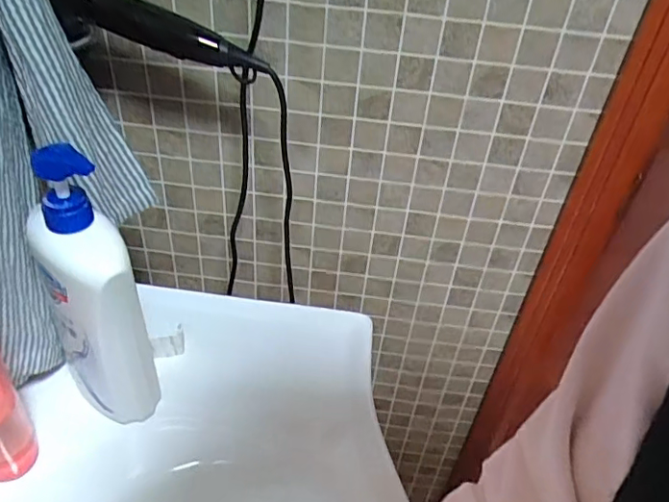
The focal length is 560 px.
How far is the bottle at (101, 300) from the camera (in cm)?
48.3
